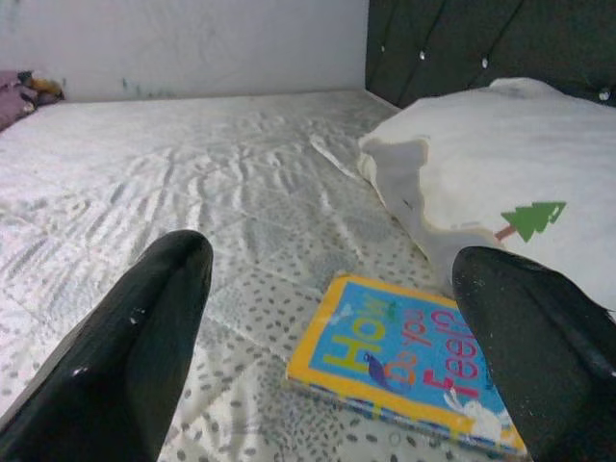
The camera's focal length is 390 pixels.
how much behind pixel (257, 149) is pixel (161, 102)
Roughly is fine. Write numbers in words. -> sixteen inches
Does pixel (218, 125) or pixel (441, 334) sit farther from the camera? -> pixel (218, 125)
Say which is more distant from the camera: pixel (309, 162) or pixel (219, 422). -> pixel (309, 162)
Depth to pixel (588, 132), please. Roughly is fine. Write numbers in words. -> fifteen inches
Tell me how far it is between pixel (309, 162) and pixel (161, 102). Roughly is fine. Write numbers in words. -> twenty-nine inches
